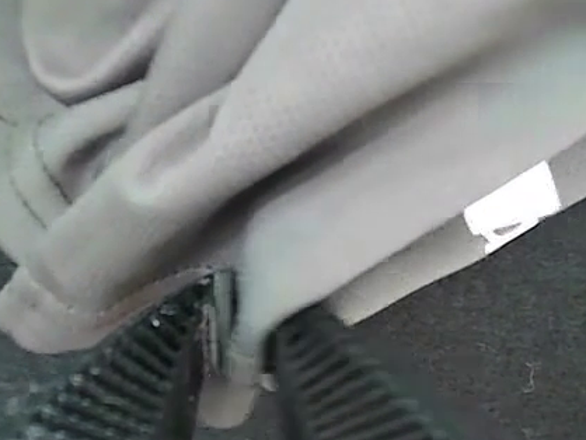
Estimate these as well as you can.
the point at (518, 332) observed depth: 0.157 metres
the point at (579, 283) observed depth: 0.150 metres
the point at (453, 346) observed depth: 0.160 metres
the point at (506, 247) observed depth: 0.146 metres
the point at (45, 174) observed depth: 0.140 metres
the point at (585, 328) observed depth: 0.156 metres
